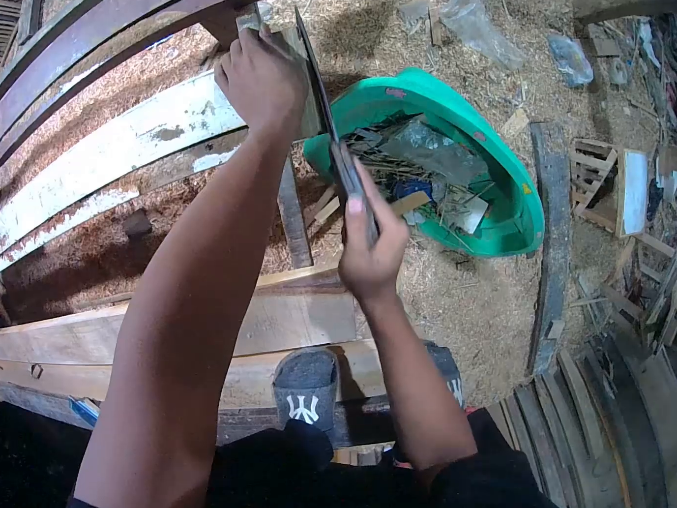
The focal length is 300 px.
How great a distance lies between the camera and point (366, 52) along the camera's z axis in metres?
0.759

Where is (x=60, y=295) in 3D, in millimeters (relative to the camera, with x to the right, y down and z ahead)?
(-1249, 168, 924)

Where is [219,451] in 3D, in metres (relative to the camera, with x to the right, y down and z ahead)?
(-0.214, 0.370, 0.444)

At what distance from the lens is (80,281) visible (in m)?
0.880

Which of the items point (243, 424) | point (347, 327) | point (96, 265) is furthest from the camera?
point (96, 265)

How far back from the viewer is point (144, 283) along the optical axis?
158 millimetres

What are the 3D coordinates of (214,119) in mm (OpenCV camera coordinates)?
(-156, -178, 341)

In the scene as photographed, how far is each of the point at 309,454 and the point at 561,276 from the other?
112.8cm

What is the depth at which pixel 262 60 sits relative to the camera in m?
0.261

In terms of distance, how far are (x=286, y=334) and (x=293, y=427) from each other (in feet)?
0.512

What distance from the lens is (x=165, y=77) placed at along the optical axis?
70.6 cm

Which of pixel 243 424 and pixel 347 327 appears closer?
pixel 347 327

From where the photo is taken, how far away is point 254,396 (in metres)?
0.523

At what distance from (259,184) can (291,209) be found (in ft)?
0.630

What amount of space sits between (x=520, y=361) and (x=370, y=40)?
1.428 m

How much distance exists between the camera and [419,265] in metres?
1.018

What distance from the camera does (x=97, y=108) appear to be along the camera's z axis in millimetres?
677

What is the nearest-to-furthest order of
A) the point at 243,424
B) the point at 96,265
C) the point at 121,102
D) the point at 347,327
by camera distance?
the point at 347,327
the point at 243,424
the point at 121,102
the point at 96,265

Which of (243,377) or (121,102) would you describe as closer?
(243,377)

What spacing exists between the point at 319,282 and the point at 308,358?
0.128 metres

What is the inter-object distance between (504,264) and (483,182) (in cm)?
35.9

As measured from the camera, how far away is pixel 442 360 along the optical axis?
0.501 metres

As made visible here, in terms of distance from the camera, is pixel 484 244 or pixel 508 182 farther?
pixel 484 244
